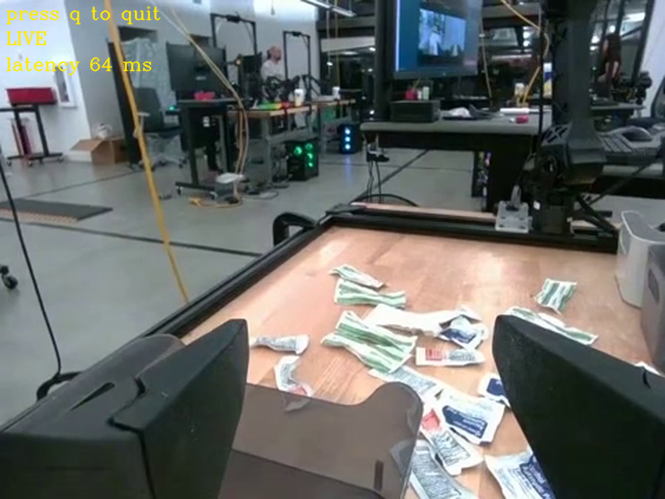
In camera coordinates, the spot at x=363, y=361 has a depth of 0.410 meters.
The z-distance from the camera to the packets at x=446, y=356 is 0.415 meters.
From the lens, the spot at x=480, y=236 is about 0.726 meters away.
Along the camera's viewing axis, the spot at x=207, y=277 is 2.643 meters out.
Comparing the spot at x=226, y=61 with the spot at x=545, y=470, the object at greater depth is the spot at x=226, y=61.
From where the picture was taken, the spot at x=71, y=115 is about 5.021 meters away.
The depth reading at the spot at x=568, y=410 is 0.079 meters.
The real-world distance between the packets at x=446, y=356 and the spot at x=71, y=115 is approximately 5.765 meters.
